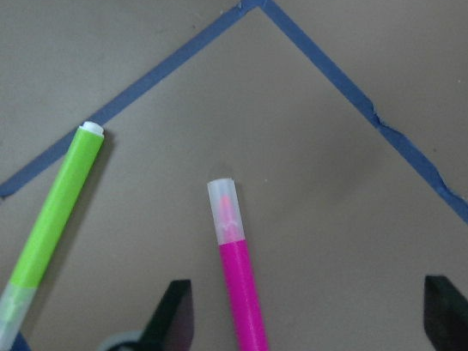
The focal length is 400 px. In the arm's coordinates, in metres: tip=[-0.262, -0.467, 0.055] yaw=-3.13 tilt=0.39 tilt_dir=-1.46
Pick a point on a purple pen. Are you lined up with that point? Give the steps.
Purple pen: pixel (229, 231)
Spot straight below the gripper: (304, 281)
Offset right in the picture ≈ -0.039 m
Offset up in the picture ≈ 0.027 m
Picture right, in the arm's axes = (cos(yaw), sin(yaw)) = (cos(-3.13), sin(-3.13)) = (-1.000, -0.012)
Picture up, in the arm's axes = (-sin(yaw), cos(yaw)) = (0.012, -1.000)
Move = offset right × picture right + offset up × picture up = -0.039 × (-1.000, -0.012) + 0.027 × (0.012, -1.000) = (0.039, -0.027) m
Target = tip + move = (-0.262, -0.467) + (0.039, -0.027) = (-0.223, -0.494) m
Distance to move = √(0.039² + (-0.027)²) = 0.047 m
Lined up (within 0.02 m)? 0.047 ≥ 0.02, so no
